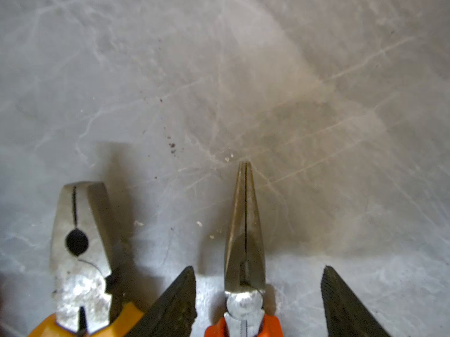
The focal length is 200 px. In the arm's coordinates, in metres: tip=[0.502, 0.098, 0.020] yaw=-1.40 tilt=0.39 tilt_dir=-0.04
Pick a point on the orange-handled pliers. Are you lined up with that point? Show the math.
Orange-handled pliers: pixel (246, 323)
Spot straight below the gripper: (256, 277)
Offset right in the image ≈ -0.006 m
Offset up in the image ≈ -0.015 m
Image right, in the arm's axes = (cos(yaw), sin(yaw)) = (cos(-1.40), sin(-1.40)) = (0.170, -0.985)
Image up, in the arm's axes = (-sin(yaw), cos(yaw)) = (0.985, 0.170)
Move = offset right × image right + offset up × image up = -0.006 × (0.170, -0.985) + (-0.015) × (0.985, 0.170) = (-0.016, 0.003) m
Goal = tip + move = (0.502, 0.098) + (-0.016, 0.003) = (0.486, 0.101) m
Length of the move = √((-0.016)² + 0.003²) = 0.016 m
Lined up (within 0.02 m)? 0.016 < 0.02, so yes
